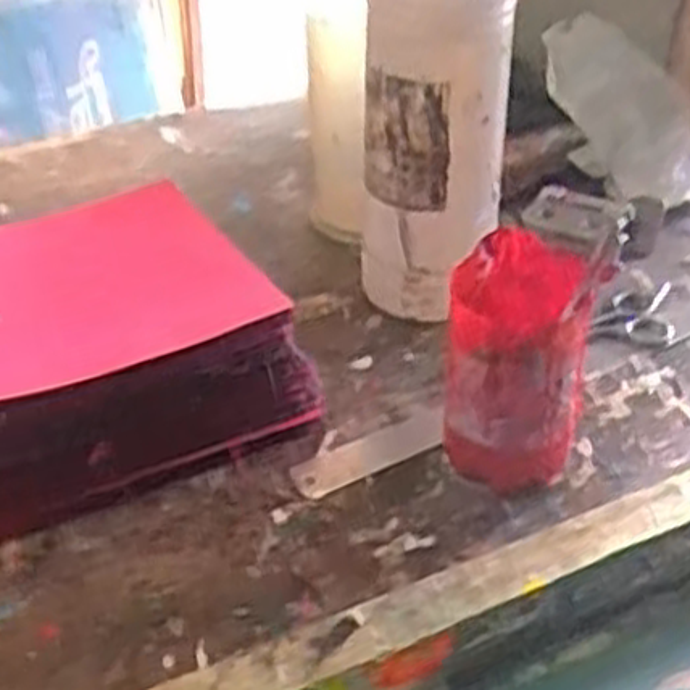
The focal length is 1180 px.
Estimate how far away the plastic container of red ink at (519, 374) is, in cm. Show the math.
Endpoints: (527, 229), (496, 491)
Physical span: about 13.1 cm
Apparent span = sqrt((527 - 496)^2 + (491 - 229)^2) = 264 px
Depth = focal length * physical span / apparent span = 1180 * 13.1 / 264 = 58.6 cm
